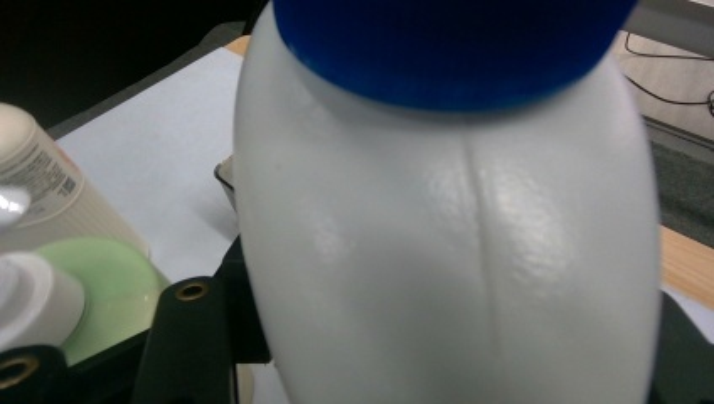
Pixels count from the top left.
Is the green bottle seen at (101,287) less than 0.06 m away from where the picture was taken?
No.
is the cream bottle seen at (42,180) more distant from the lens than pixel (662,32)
No.
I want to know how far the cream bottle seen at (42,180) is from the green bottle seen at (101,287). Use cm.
14.4 cm.
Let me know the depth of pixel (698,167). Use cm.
127.2 cm.
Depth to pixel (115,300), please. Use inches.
5.6 in.
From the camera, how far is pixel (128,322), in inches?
5.4 in.
